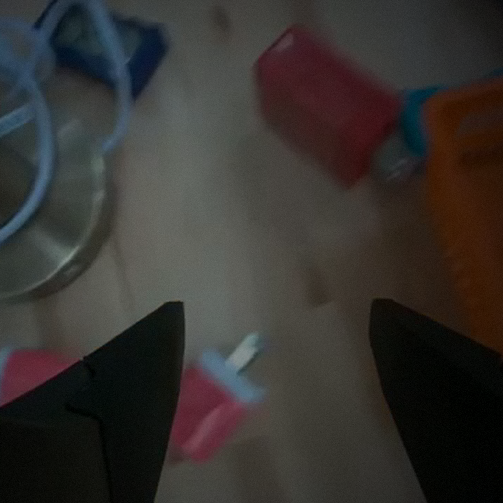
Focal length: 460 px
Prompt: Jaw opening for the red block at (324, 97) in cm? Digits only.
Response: 6

